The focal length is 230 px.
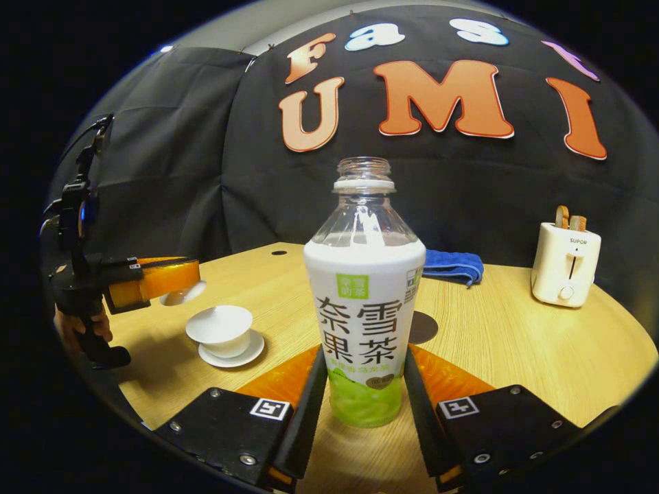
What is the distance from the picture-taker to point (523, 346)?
0.549 ft

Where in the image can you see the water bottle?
(364, 288)

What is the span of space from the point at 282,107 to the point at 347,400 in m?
0.85

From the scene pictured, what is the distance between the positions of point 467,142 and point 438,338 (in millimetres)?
456

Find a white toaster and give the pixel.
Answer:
[565, 264]

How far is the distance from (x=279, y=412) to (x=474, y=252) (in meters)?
0.53

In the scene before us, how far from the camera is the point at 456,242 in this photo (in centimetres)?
46.0

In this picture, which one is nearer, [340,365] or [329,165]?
[340,365]

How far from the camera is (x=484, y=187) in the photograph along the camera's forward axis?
1.244ft

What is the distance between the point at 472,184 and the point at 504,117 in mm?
212

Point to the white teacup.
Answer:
(220, 329)

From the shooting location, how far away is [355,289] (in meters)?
0.09

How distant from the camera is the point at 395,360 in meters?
0.10

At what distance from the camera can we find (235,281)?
1.574 feet

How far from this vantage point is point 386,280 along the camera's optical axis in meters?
0.08

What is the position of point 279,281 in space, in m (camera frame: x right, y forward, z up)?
(-0.111, 0.464, -0.084)

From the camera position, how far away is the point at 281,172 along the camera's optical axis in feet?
2.25

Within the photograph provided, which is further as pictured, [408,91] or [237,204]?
[237,204]

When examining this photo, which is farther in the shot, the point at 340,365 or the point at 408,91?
the point at 408,91

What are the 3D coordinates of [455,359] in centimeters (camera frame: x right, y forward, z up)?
(13.8, 18.9, -14.6)

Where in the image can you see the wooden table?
[539, 357]
